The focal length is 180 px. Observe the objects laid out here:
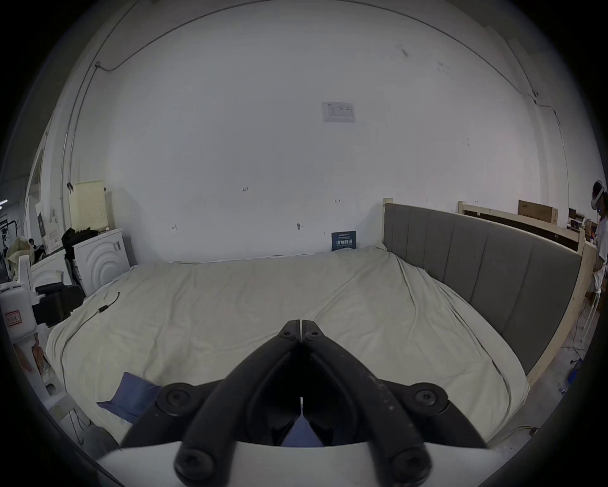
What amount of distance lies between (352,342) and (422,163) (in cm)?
136.5

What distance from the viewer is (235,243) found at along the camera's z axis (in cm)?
122.0

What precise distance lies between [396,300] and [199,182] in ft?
4.467

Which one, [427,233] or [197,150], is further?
[197,150]

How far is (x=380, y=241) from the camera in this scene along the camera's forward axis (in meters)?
1.193

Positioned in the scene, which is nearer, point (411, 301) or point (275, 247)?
point (411, 301)

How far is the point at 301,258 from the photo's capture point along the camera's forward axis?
1.079 m

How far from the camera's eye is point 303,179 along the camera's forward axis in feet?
3.701

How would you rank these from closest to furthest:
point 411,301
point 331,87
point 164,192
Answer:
point 411,301
point 331,87
point 164,192

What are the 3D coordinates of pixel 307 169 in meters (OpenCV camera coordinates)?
(0.024, -0.486, 1.113)

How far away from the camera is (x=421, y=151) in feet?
3.541

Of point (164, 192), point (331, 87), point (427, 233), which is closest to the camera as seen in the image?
point (427, 233)

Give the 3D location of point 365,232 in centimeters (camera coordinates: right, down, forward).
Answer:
(43.8, -8.5, 123.1)

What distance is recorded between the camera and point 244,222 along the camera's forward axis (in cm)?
118.6

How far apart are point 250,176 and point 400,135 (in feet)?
3.701

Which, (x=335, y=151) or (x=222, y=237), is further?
(x=222, y=237)

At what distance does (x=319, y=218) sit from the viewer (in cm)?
119.9

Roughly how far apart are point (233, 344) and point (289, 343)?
1.529ft

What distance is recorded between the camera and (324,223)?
1.209 metres

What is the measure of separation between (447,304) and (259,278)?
2.618 ft

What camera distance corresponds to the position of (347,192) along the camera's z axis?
3.802 feet

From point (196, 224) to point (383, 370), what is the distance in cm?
136.6

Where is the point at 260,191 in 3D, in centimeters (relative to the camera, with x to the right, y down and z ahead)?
(-29.1, -35.2, 113.7)
